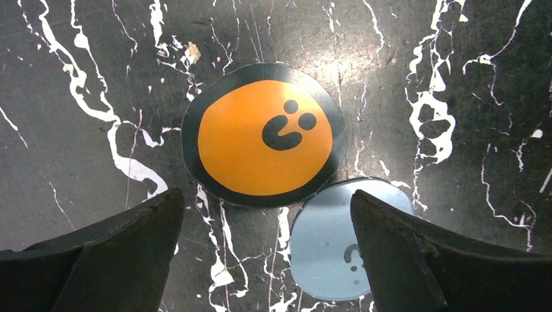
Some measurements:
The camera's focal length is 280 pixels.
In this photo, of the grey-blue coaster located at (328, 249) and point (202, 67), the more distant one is the grey-blue coaster located at (328, 249).
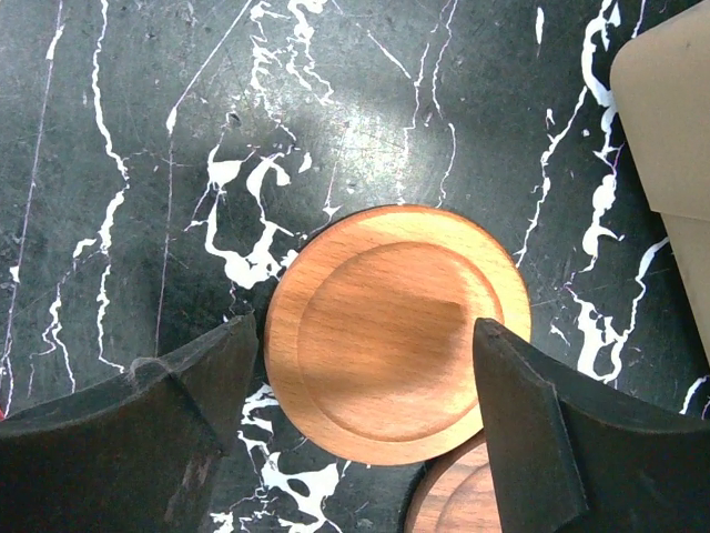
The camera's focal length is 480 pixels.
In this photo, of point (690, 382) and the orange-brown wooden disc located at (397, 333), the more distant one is point (690, 382).
